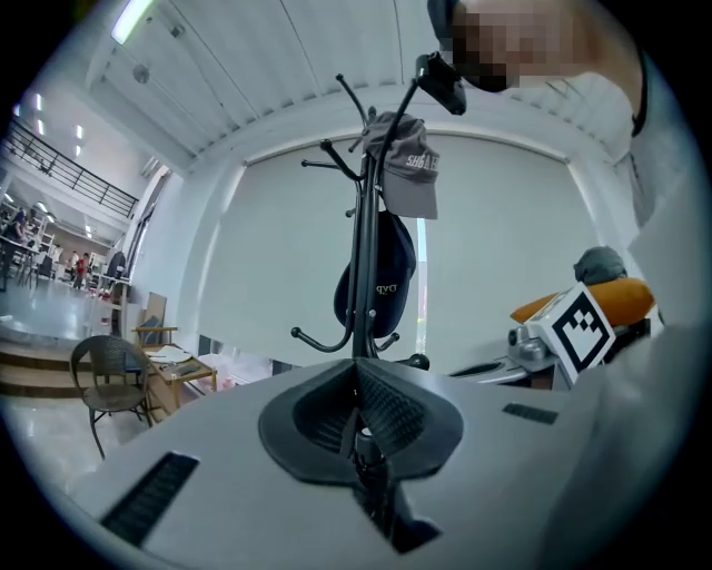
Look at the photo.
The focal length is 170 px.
Which is farther from the spot the photo was taken from, the spot at pixel column 339, row 301 or the spot at pixel column 228, row 213? spot at pixel column 228, row 213
Which is farther from the spot the photo was taken from, the spot at pixel column 442, row 202 or the spot at pixel column 227, row 282? spot at pixel column 227, row 282
Work out how far the spot at pixel column 209, row 235 is from the camera's viewpoint. I need it in feet. 4.1
I'd like the distance from the camera to the spot at pixel column 236, row 197. I need it in feet. 4.5
At what distance from the camera does the spot at pixel column 339, row 148 appear, in feet? 4.0
